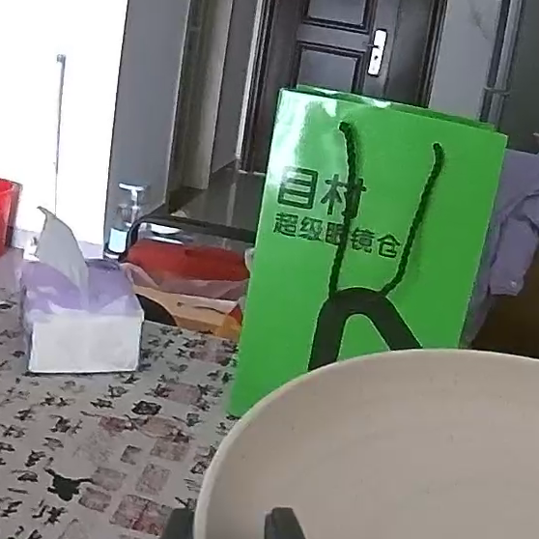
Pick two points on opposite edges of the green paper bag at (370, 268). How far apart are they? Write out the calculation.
Real span ≈ 18.0 cm
Edge pixels: (256, 249), (473, 287)
Apparent span = sqrt((473 - 256)^2 + (287 - 249)^2) = 220 px
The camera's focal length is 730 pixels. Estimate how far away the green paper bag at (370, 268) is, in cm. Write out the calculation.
Depth = focal length * real span / apparent span = 730 * 18.0 / 220 = 59.7 cm
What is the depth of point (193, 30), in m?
3.72
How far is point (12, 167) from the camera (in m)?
3.09
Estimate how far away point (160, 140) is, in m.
3.53
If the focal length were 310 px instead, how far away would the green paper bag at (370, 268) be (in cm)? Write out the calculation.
Depth = focal length * real span / apparent span = 310 * 18.0 / 220 = 25.4 cm
